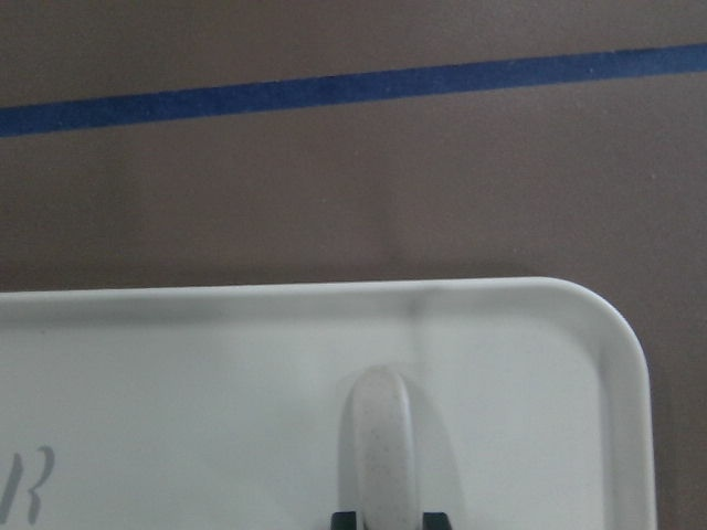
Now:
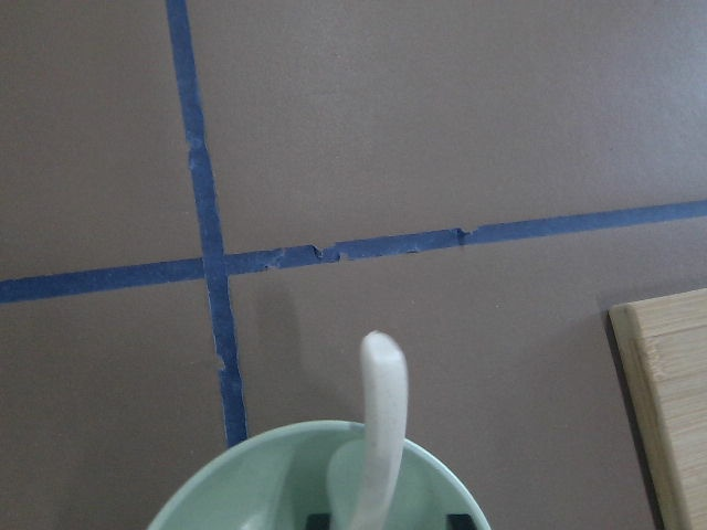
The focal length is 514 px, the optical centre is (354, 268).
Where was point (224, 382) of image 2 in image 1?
out of view
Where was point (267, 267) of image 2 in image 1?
out of view
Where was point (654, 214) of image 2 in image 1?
out of view
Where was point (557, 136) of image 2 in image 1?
out of view
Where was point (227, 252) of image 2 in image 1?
out of view
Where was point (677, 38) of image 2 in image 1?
out of view
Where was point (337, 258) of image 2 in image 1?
out of view
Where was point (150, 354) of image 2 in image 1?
out of view
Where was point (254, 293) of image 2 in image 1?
out of view
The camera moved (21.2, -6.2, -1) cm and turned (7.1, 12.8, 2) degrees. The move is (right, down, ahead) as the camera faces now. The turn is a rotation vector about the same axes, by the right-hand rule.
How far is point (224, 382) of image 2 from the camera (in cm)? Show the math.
In image 1: out of view, so can't triangulate
Depth by eye ≈ 23.0 cm
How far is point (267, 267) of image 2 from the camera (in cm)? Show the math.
In image 1: out of view, so can't triangulate
Depth by eye ≈ 24.5 cm
